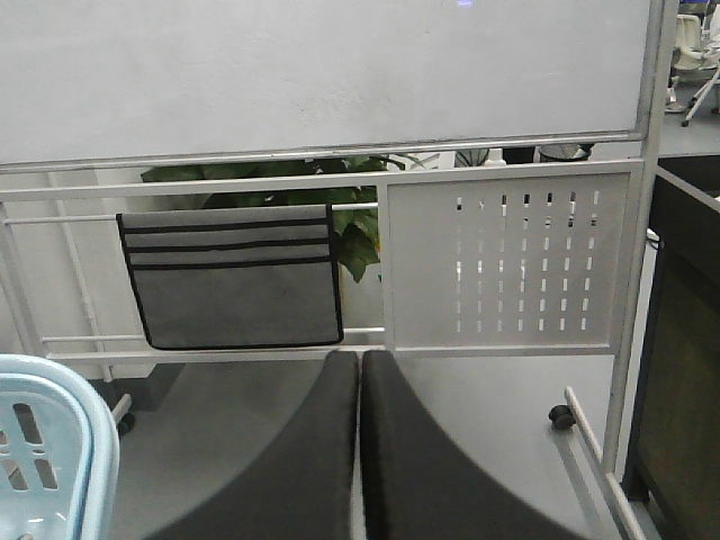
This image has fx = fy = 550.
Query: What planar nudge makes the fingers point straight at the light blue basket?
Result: left 14.3 centimeters / down 10.8 centimeters
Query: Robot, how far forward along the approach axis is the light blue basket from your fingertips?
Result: 12.3 centimeters
